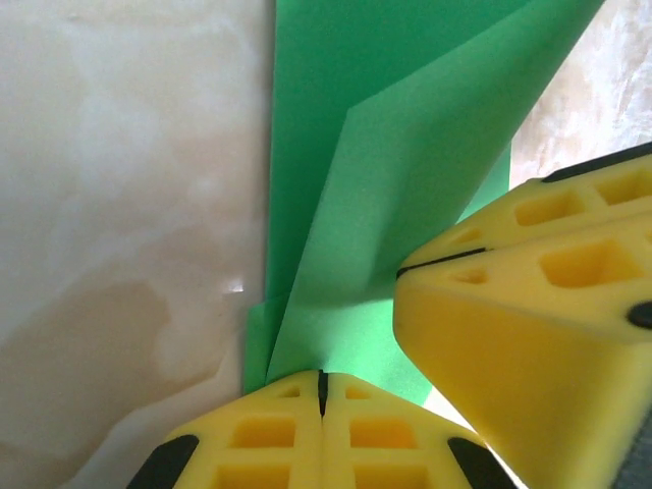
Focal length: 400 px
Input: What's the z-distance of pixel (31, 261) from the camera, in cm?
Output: 5.4cm
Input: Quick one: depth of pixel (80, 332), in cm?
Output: 6.0cm
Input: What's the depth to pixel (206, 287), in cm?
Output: 7.2cm
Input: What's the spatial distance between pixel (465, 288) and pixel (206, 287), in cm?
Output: 4.4cm
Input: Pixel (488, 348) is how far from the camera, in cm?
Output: 5.7cm
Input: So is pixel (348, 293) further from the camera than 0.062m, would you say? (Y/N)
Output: Y
